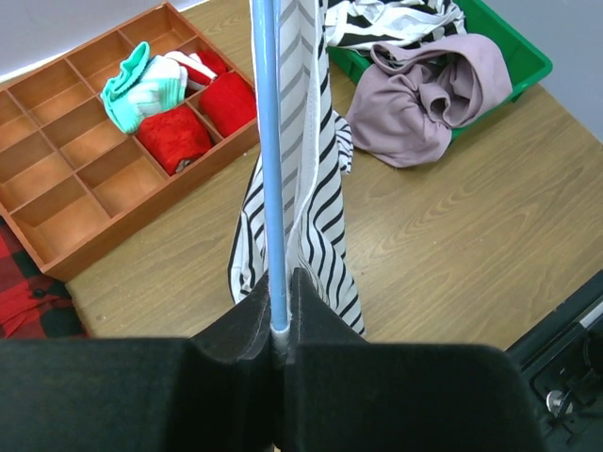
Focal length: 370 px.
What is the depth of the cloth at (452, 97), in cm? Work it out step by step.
True size ~ 20.9 cm
Edges: (349, 110), (511, 91)
Size in pixels = sqrt((511 - 349)**2 + (110 - 91)**2) = 163 px
Distance from the camera = focal length * true size / size in pixels = 370 * 20.9 / 163 = 47.4 cm
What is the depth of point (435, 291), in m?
0.472
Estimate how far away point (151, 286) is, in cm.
45.1
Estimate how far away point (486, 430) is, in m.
0.029
